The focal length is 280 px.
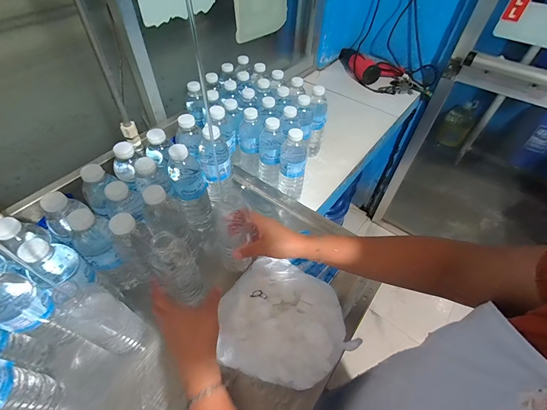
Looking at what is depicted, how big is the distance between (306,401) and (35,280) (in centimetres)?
42.1

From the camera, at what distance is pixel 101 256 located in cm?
43.5

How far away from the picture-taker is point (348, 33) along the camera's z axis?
1.150m

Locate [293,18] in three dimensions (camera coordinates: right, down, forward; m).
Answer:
(0.074, -0.707, 1.058)

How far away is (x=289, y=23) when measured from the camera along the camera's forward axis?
1.072 m

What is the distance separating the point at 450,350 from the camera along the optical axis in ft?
0.902

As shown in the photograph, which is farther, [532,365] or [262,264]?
[262,264]

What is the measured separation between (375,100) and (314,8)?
1.337 feet

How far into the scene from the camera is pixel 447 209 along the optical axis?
1884 mm

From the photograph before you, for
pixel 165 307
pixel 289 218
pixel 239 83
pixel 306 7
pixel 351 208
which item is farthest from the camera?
pixel 351 208

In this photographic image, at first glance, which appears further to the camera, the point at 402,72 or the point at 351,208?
the point at 351,208

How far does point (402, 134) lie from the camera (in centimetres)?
132.7

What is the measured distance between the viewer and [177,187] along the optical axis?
518 mm

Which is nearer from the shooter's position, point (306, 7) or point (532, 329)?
point (532, 329)

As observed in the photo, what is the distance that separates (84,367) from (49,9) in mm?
781

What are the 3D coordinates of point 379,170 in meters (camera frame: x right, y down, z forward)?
(0.579, -0.187, 1.520)

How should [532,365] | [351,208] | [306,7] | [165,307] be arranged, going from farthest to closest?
[351,208], [306,7], [165,307], [532,365]

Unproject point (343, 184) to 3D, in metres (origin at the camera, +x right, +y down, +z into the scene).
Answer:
(0.203, -0.060, 0.810)

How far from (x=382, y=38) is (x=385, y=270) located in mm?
1087

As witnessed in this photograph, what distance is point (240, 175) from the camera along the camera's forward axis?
732mm

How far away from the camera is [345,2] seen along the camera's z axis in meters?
1.063

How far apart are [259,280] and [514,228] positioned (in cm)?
202.8
